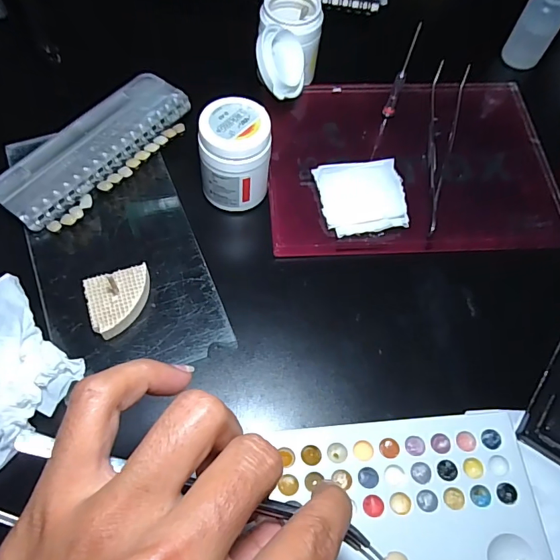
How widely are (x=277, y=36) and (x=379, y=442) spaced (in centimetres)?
26.8

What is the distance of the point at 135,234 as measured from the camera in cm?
28.2

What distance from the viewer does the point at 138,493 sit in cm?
10.8

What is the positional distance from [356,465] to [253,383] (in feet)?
0.237

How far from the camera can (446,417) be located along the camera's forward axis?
9.31 inches

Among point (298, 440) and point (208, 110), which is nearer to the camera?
point (298, 440)

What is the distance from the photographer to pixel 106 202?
29.7 cm

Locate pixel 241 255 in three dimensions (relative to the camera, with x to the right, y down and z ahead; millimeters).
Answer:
(-27, -14, 287)

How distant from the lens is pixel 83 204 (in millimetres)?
278

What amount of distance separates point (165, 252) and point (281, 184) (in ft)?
0.310

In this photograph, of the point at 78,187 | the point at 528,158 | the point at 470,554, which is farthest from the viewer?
the point at 528,158

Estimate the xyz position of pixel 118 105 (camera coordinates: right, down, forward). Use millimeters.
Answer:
(-117, -121, 326)

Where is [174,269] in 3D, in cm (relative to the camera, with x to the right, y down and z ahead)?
(-6.7, -0.5, 27.0)

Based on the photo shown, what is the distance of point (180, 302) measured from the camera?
259 millimetres

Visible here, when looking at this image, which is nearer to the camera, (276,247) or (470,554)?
(470,554)

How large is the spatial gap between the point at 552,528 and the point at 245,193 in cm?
25.5

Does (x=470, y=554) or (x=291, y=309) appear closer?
(x=470, y=554)

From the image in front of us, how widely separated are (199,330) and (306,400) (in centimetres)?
7.5

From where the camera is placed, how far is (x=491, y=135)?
13.72 inches

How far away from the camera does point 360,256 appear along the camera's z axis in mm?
293

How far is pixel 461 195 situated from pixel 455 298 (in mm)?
77

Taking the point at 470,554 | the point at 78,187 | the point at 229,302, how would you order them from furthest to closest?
the point at 78,187
the point at 229,302
the point at 470,554

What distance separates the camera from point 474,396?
9.72 inches
